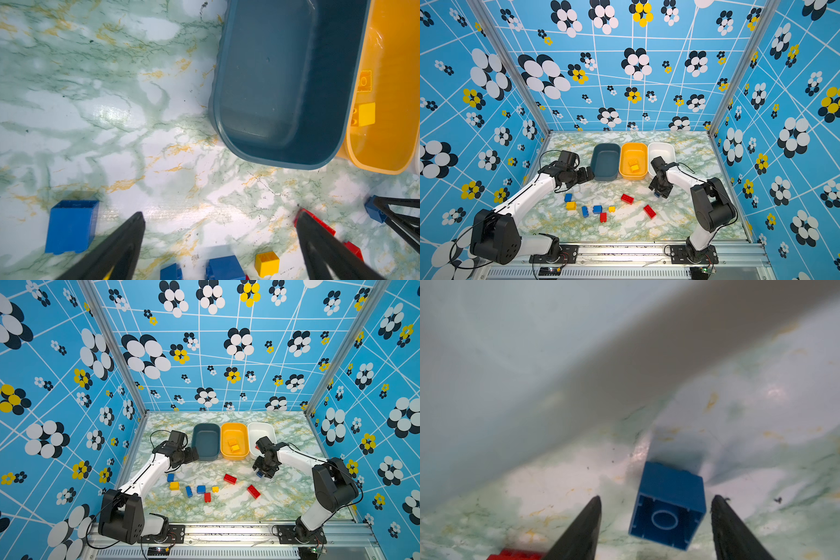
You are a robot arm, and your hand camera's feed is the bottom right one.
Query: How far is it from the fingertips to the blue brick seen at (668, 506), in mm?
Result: 10
